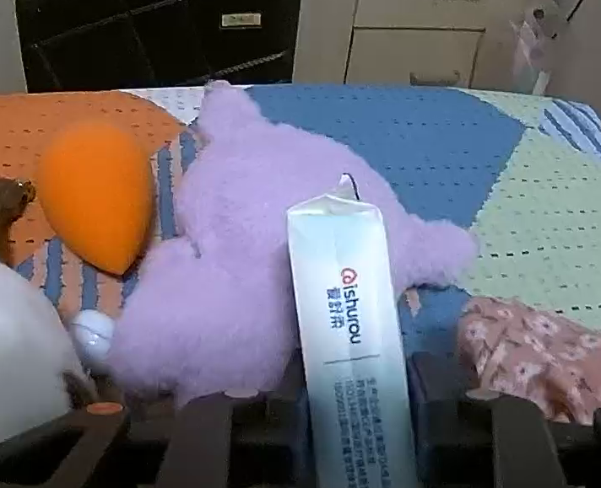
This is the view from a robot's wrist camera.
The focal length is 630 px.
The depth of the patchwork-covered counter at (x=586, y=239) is 24 centimeters.
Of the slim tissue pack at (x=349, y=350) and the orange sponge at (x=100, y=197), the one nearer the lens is the slim tissue pack.
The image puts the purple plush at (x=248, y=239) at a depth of 17 centimeters.
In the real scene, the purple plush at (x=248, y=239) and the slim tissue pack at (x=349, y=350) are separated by 5 centimeters, point to point.
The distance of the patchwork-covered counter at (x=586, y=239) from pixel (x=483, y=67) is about 96 centimeters.
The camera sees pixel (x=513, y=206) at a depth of 25 centimeters.
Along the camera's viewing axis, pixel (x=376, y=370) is 13 centimeters out.
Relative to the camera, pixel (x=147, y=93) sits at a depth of 28 centimeters.
